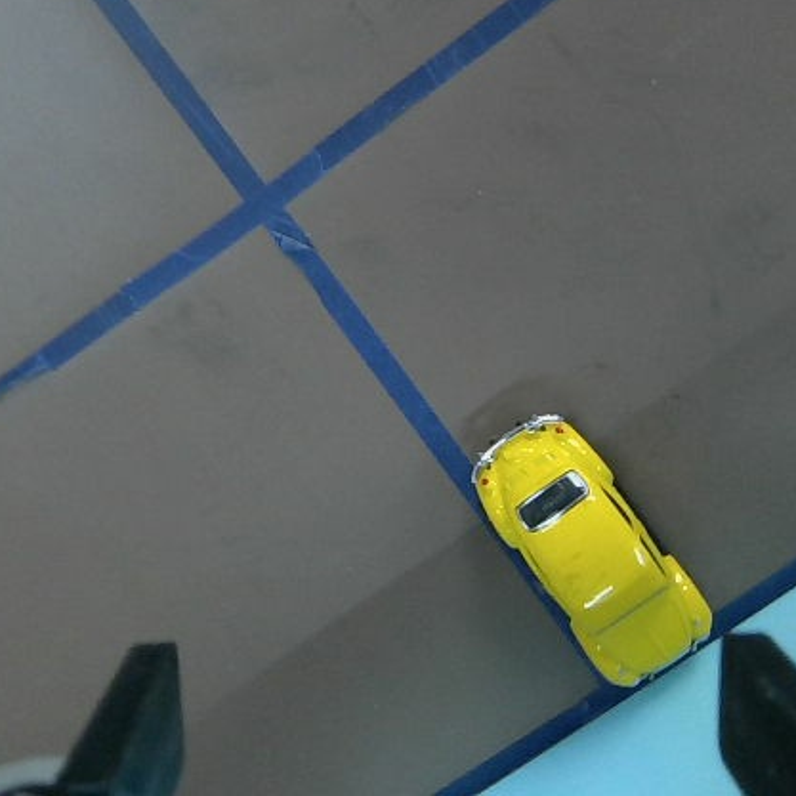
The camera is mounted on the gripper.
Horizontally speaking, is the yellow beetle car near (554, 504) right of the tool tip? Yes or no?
yes
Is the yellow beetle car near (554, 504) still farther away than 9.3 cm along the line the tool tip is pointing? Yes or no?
yes
